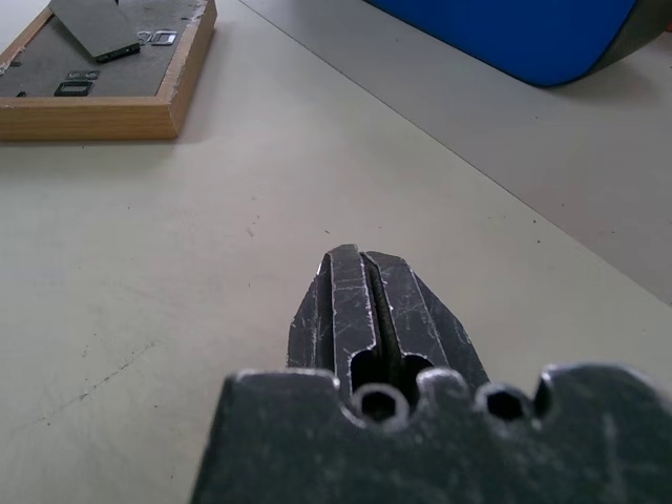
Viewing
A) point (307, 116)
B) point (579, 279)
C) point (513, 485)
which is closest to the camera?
point (513, 485)

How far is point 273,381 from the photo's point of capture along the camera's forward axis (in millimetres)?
61

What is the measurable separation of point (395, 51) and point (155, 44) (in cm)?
15.0

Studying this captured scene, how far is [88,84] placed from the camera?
0.659 feet

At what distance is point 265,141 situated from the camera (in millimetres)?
204

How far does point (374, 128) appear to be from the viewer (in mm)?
217

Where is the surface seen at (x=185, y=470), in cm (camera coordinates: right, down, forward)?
(-4.0, 6.0, 11.2)

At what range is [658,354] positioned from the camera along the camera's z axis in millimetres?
136

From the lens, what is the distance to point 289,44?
280mm

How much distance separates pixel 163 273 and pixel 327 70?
171mm

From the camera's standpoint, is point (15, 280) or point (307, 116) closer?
point (15, 280)

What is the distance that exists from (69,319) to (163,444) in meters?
0.057

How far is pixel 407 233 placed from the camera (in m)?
0.167

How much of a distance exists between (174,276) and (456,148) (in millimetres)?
146

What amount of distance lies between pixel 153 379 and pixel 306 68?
20.6 centimetres

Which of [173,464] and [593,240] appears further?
[593,240]

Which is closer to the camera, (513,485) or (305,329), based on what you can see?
(513,485)

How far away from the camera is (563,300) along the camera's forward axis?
5.85 inches

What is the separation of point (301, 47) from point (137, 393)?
23.9 centimetres

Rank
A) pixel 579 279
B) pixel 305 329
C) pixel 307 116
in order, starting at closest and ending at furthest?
pixel 305 329
pixel 579 279
pixel 307 116

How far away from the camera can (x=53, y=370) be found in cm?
12.9

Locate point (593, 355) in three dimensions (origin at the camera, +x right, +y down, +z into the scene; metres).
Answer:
(0.087, 0.034, 0.135)

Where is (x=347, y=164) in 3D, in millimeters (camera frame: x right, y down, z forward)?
(8, -41, 195)
